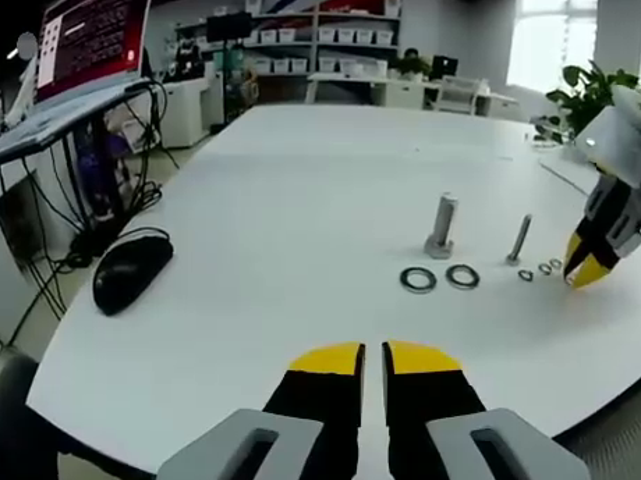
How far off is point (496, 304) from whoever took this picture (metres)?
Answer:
0.236
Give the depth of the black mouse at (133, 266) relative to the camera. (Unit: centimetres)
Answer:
25.4
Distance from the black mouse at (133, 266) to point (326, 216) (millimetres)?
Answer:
239
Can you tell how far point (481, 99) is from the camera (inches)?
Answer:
101.9
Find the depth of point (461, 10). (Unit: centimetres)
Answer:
367.9
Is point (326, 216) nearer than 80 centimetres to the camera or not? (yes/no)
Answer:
Yes
